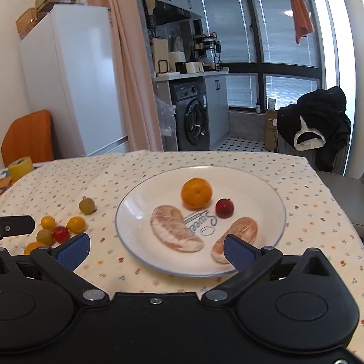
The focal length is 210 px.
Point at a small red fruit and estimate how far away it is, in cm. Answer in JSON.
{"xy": [225, 207], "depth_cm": 25.6}
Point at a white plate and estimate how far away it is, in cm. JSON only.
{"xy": [262, 240], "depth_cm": 19.6}
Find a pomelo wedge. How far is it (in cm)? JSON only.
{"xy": [175, 233], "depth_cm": 22.8}
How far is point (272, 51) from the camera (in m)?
1.81
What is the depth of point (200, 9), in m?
1.84
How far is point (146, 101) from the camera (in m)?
1.22
